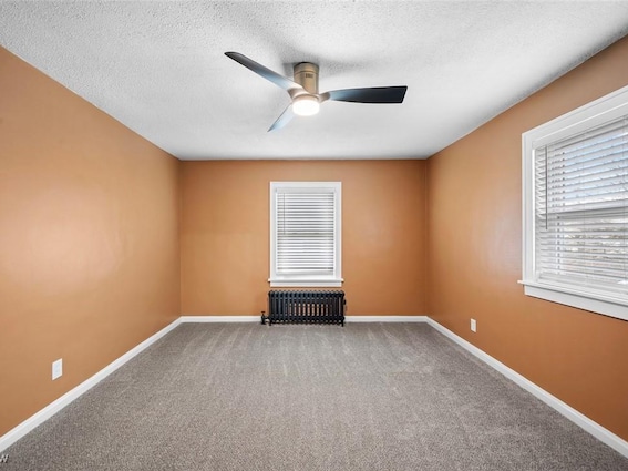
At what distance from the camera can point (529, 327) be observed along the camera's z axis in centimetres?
283

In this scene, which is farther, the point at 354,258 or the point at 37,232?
the point at 354,258

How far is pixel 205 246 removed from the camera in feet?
16.2

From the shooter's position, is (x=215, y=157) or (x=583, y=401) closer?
(x=583, y=401)

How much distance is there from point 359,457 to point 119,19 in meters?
2.84

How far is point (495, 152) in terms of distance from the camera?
10.8 ft

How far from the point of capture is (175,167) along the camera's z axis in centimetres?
472

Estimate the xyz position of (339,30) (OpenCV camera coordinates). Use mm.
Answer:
(140, -1165, 1847)

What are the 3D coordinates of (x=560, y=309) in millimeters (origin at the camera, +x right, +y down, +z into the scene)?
(1854, 560, 2517)

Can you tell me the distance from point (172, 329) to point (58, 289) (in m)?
2.29

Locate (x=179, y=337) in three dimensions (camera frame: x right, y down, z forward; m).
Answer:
(-1.77, 1.34, 4.17)

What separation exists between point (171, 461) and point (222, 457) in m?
0.29

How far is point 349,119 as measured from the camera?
3.26 m

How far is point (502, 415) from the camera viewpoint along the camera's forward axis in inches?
95.7

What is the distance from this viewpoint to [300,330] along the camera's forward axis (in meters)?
4.49

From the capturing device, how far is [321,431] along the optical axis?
7.18 ft

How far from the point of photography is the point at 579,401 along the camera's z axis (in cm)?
233

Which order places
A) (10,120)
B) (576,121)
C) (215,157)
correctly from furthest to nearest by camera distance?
(215,157) → (576,121) → (10,120)

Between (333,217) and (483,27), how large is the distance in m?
3.36

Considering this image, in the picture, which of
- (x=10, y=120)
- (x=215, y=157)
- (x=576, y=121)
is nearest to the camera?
(x=10, y=120)

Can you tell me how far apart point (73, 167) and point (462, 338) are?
436cm

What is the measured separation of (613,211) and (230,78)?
2.70 metres

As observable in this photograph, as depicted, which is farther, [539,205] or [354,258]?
[354,258]
